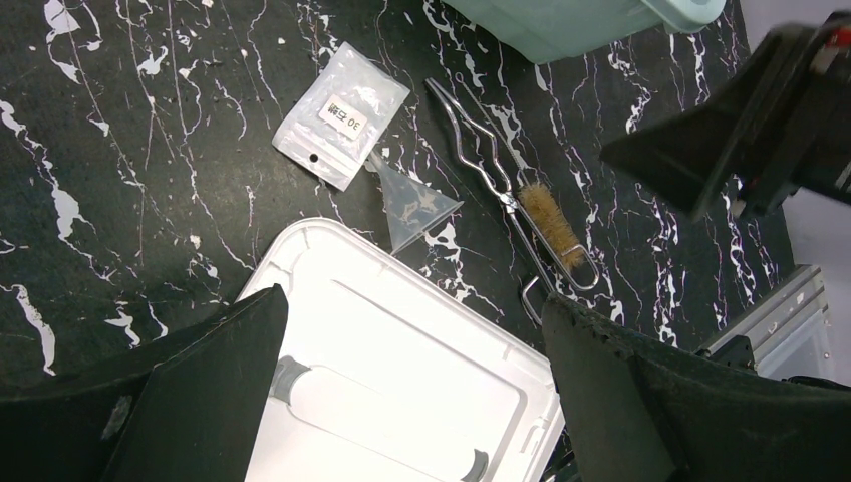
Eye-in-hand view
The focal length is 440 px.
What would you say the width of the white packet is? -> 5.8 centimetres
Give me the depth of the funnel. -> 33.4 centimetres
